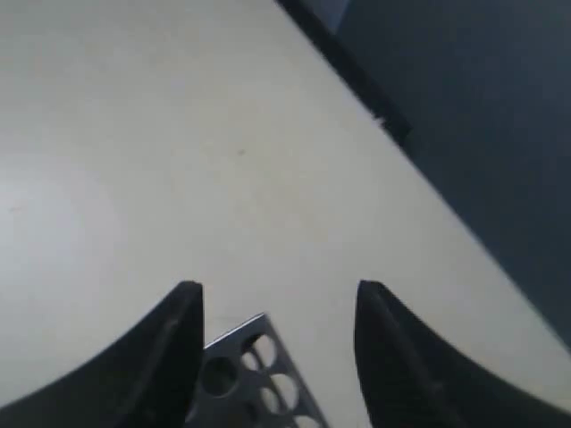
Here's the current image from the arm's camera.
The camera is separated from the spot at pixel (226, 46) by 55.6cm.
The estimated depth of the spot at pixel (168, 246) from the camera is 38.5cm.
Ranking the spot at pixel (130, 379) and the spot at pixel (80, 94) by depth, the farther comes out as the spot at pixel (80, 94).
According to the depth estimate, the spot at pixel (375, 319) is 10.1cm from the camera.
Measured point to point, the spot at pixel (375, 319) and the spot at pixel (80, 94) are 43.3cm apart.
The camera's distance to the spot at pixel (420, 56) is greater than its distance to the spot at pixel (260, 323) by 54.9cm.
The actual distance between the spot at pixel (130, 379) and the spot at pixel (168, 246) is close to 32.1cm.
